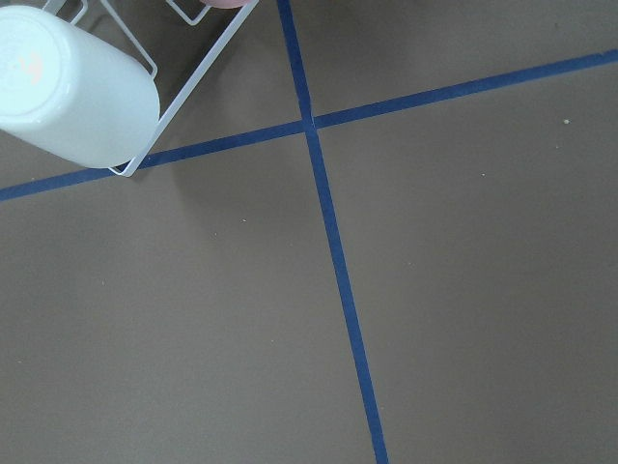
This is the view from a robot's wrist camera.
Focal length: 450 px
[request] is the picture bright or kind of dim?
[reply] kind of dim
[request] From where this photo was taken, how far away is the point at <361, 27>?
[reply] 352mm
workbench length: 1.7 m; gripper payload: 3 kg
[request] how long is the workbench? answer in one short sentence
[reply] the workbench is 1.7 m long.
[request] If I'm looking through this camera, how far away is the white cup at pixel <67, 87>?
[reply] 198mm
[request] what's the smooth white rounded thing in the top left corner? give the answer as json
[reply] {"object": "upside-down white cup"}
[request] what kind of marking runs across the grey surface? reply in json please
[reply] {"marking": "crossing straight blue lines"}
